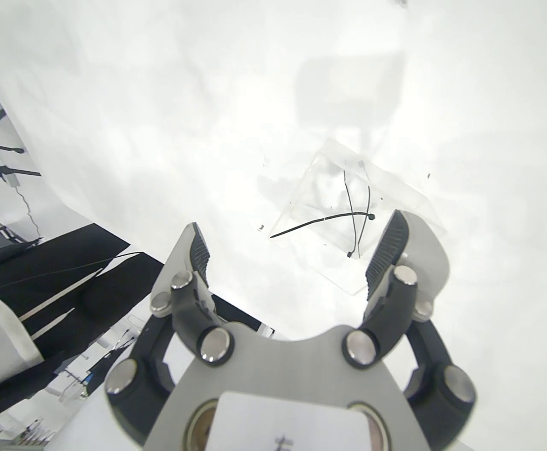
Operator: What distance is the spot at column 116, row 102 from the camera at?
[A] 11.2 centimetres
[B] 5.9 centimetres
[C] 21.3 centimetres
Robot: [C]
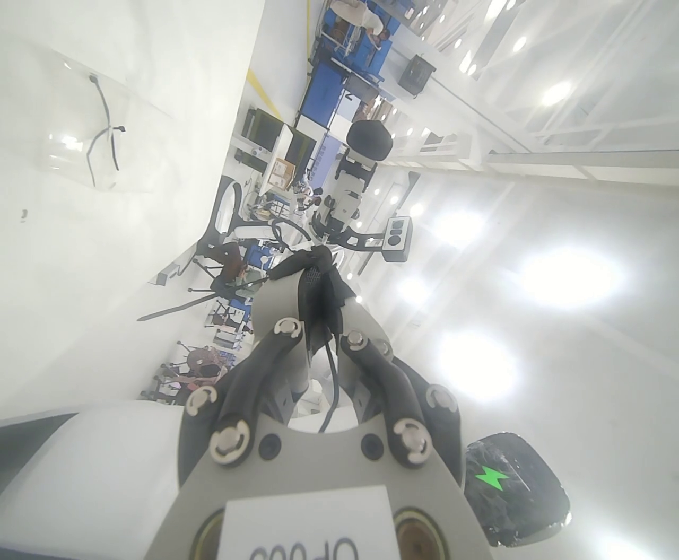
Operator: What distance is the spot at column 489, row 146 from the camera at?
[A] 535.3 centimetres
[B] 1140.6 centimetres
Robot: [A]
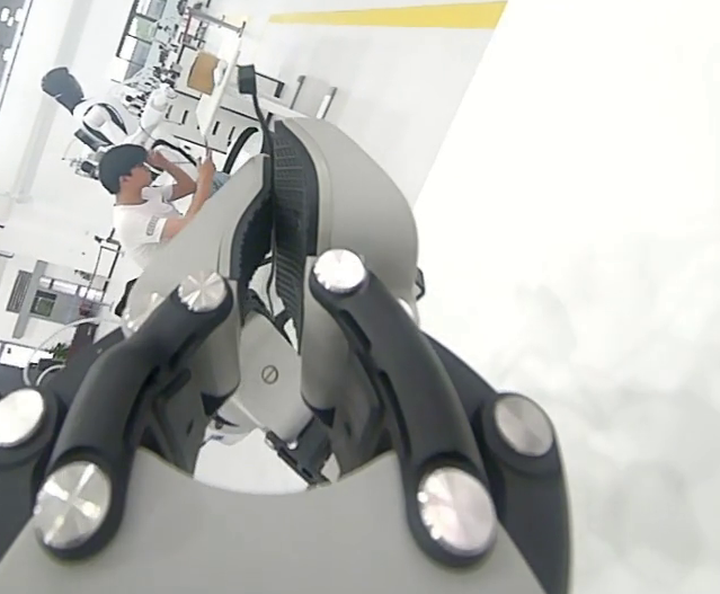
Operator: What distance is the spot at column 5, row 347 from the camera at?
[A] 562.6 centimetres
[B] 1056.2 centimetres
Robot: [A]
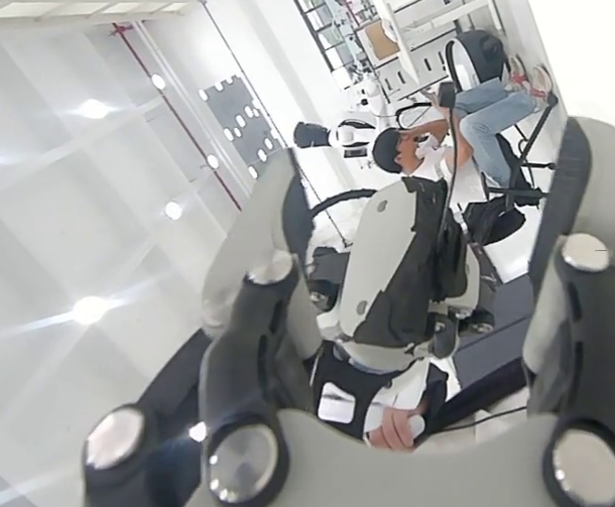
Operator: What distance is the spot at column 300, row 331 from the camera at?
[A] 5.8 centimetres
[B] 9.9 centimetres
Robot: [B]
